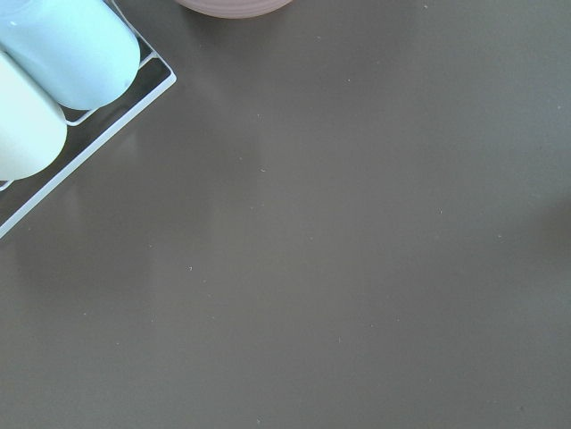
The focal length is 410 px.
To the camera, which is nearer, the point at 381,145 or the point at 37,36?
the point at 37,36

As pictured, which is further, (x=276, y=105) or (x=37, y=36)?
(x=276, y=105)

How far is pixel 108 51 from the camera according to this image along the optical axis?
0.832 ft

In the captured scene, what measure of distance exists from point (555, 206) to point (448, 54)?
15.8 cm

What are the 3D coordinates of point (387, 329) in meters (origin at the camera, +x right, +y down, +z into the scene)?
(0.084, 0.092, 0.341)

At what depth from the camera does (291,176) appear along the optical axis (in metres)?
0.34

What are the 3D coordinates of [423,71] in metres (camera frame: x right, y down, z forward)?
(0.115, -0.121, 0.347)

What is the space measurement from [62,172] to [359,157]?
239 mm

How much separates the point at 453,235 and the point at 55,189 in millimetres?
328

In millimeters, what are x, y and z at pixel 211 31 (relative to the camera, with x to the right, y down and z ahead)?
(-61, -151, 340)

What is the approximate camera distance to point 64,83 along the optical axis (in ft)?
0.83

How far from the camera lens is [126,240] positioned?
33.4 centimetres

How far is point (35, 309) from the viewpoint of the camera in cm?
33.0

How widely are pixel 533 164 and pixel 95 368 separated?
0.40 m

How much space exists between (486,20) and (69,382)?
45.4 cm

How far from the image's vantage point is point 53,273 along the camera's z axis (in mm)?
332

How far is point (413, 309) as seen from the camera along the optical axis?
0.34 metres

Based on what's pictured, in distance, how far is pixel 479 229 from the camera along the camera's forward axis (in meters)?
0.35

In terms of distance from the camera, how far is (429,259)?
34.5 cm

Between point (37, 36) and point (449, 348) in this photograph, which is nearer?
point (37, 36)

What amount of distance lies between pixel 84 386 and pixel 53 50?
9.88 inches
